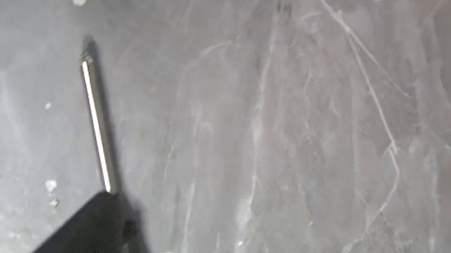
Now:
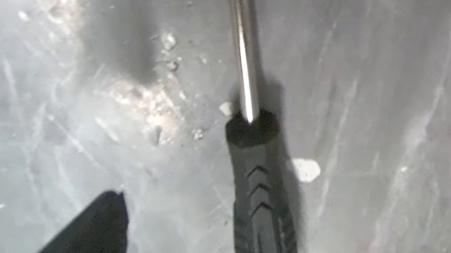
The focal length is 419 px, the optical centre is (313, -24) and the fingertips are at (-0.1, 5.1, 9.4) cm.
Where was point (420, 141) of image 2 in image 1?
[248, 218]
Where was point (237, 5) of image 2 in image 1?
[100, 147]
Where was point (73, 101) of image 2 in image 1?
out of view
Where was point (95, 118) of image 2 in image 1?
out of view
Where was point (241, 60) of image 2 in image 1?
[106, 186]
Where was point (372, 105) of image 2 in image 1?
[208, 198]
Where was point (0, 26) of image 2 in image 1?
out of view
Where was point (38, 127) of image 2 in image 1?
out of view
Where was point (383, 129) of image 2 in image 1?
[219, 215]
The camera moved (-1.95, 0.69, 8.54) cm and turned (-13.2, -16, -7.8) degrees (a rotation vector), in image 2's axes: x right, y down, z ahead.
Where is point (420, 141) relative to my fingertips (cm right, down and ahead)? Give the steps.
In image 1: (248, 218)
Lens distortion: small
Corrected for the turn = (248, 218) rotated by (13.2, 16, 7.8) degrees = (344, 98)
Disparity in x = 344 - 420 = -76 px
Pixels from centre = 344 - 313 = 31 px
Depth = (focal length × move right - pixels from centre × move ahead) / disparity = (419 × (-1.95) - 31 × 8.54) / (-76) = (-817.05 - 264.74) / (-76) = -1081.79 / (-76) = 14.2 cm
Right of the camera ≈ 3.6 cm
Down from the camera ≈ 5.3 cm
Offset = (right, down, depth) - fingertips = (3.6, 5.3, 14.2) - (-0.1, 5.1, 9.4) = (3.7, 0.2, 4.8) cm
Between the fingers? no
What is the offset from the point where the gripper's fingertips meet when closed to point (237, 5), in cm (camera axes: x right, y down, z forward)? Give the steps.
In image 1: (100, 147)
Lens distortion: small, but non-square pixels can throw off triangulation
Depth by eye ≈ 11.0 cm
Right of the camera = (x - centre x) × depth / focal length = (237 - 313) × 11.0 / 419 = -2.0 cm
Down from the camera = (y - centre y) × depth / focal length = (5 - (-24)) × 11.0 / 419 = 0.8 cm
Offset = (right, down, depth) - fingertips = (-2.0, 0.8, 11.0) - (-0.1, 5.1, 9.4) = (-1.9, -4.3, 1.6) cm
Between the fingers? no
